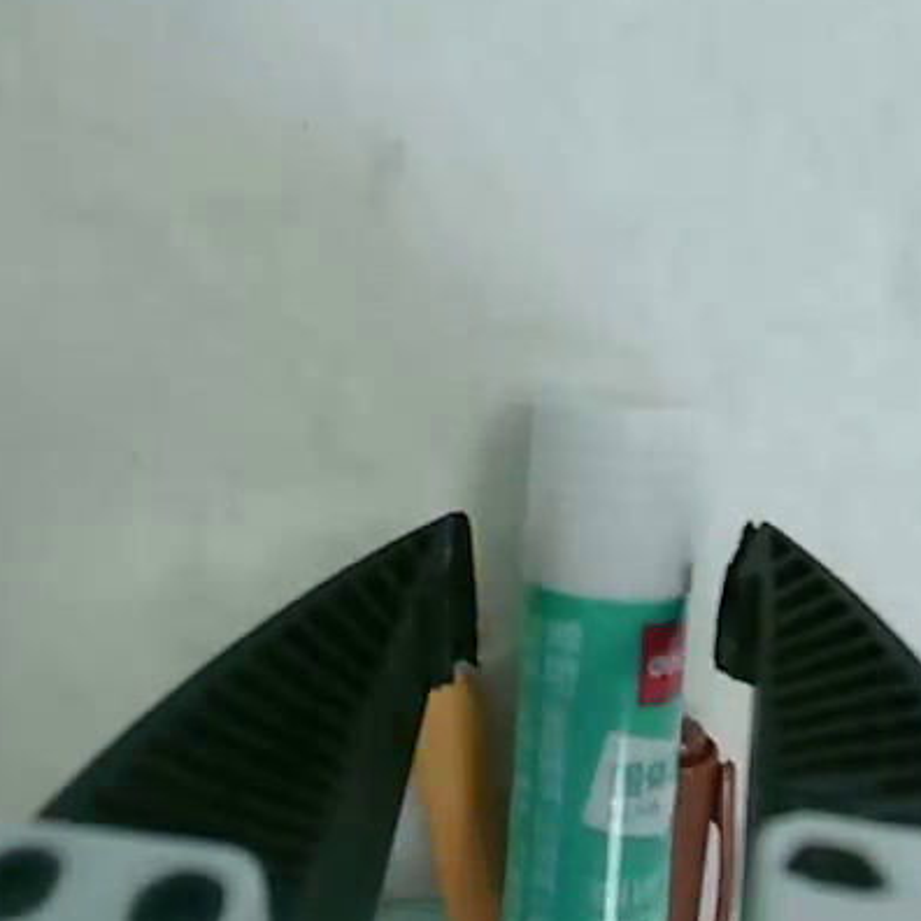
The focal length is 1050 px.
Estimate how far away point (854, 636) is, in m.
0.107
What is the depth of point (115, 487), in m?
0.157
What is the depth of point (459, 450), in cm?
15.6
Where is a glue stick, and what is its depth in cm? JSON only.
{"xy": [605, 703], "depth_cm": 12.5}
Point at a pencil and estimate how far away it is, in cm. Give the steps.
Pixel: (457, 798)
Edge pixels: (424, 811), (498, 800)
Size in the image = √((498 − 424)² + (811 − 800)²) = 75 px
Real size ≈ 1.1 cm
Distance = focal length × real size / size in the image = 1050 × 1.1 / 75 = 15.4 cm
